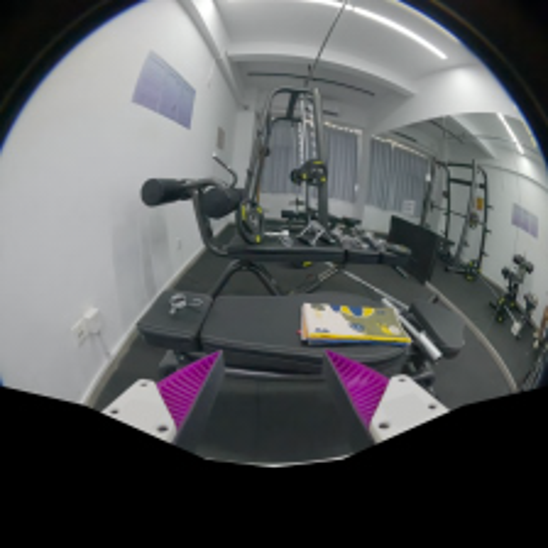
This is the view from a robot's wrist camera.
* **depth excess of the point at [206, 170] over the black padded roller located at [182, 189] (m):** 1.3
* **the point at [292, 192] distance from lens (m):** 4.8
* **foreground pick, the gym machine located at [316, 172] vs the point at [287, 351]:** point at [287, 351]
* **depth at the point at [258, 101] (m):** 3.3
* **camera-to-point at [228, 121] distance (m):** 3.0
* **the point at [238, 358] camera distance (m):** 0.6
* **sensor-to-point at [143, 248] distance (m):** 1.3
